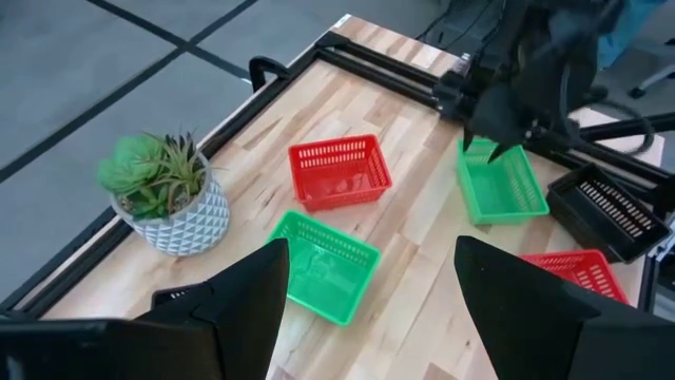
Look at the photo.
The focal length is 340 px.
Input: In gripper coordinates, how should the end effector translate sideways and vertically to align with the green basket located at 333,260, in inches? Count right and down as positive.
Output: [-0.9, 8.8]
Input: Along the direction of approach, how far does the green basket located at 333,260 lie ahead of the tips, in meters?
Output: 0.368
